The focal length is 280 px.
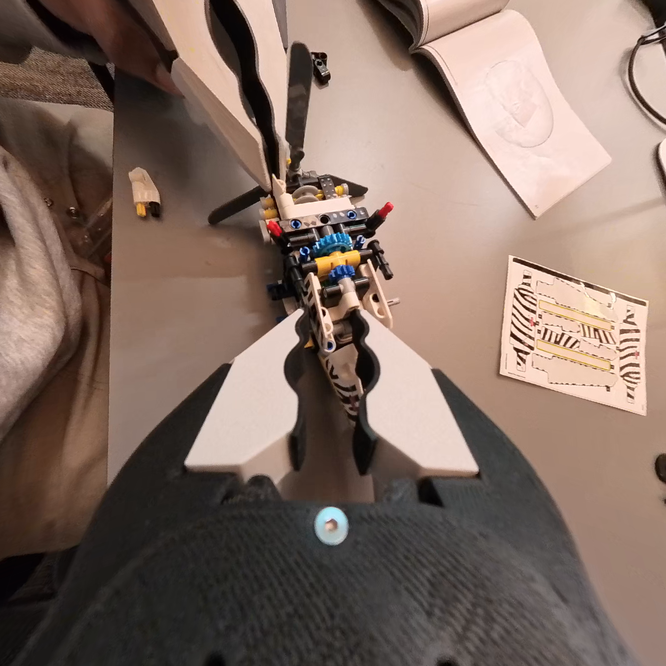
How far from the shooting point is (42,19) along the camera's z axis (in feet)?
0.530

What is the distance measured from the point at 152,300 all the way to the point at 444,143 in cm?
27.1

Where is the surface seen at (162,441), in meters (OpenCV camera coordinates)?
(-0.042, 0.027, 0.068)

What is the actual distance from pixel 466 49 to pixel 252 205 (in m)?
0.251

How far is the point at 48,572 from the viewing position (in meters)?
0.298

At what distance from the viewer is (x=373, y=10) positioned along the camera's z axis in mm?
260

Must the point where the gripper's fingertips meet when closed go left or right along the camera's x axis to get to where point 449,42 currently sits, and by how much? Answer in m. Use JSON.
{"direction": "right", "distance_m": 0.105}

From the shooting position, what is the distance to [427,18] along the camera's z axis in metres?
0.236

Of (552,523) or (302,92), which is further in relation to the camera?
(302,92)

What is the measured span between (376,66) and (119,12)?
200 millimetres

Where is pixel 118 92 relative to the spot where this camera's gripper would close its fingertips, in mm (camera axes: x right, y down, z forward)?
(-154, -158, 47)

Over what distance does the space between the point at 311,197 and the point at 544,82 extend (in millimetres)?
305

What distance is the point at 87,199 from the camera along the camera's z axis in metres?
0.264

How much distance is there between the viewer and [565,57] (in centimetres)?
30.0

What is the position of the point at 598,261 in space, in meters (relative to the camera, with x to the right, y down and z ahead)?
(0.247, -0.067, 0.259)

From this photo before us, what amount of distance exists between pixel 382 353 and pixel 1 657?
313mm

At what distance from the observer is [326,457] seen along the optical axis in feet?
0.605

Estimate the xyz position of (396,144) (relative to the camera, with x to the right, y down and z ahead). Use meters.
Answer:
(0.055, -0.161, 0.239)

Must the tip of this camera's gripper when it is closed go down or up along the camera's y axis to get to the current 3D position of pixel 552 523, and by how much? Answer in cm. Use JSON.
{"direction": "down", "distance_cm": 5.1}

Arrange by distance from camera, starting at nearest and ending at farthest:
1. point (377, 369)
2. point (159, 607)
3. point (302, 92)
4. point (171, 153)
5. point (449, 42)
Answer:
point (159, 607) < point (377, 369) < point (302, 92) < point (171, 153) < point (449, 42)

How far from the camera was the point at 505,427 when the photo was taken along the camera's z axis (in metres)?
0.212

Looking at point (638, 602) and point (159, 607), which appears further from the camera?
point (638, 602)

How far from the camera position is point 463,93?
0.251m

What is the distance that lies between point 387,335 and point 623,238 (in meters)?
0.320

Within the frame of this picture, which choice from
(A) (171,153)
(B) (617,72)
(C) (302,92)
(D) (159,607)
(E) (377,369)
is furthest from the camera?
(B) (617,72)

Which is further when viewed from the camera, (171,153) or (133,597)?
(171,153)

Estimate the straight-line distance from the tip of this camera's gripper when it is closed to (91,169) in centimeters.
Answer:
29.4
